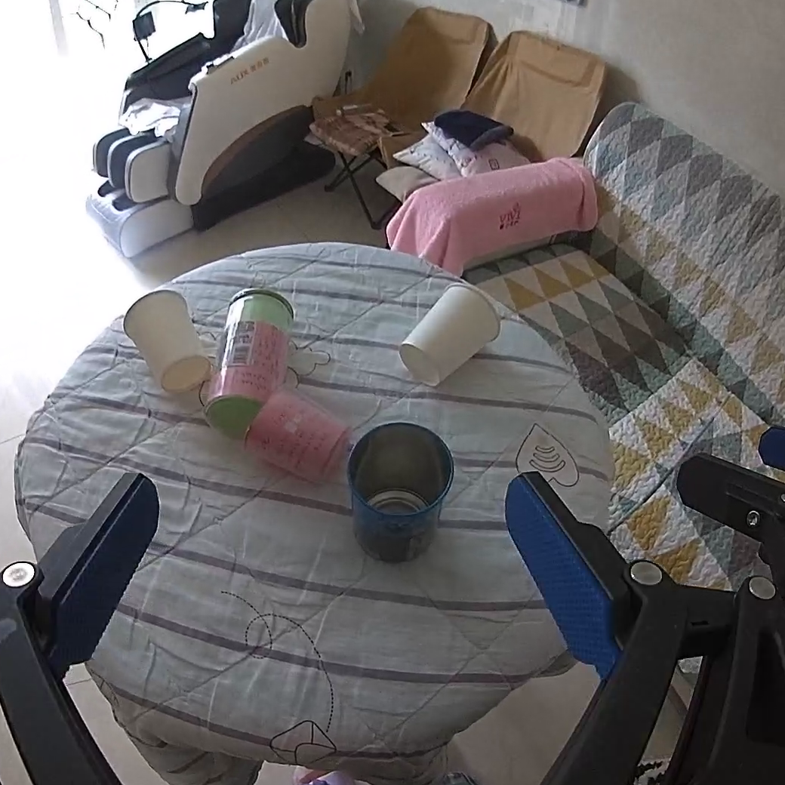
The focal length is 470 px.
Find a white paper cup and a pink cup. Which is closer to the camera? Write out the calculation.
White paper cup: at (462, 322), depth ≈ 43.2 cm
Pink cup: at (294, 435), depth ≈ 35.5 cm
Depths: 35.5 < 43.2
Closer: pink cup
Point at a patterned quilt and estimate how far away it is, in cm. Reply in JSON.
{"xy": [706, 315], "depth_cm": 89.8}
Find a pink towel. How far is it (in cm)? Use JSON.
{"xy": [458, 220], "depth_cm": 96.9}
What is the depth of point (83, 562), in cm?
7.6
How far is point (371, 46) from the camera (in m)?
2.15
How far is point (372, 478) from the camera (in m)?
0.32
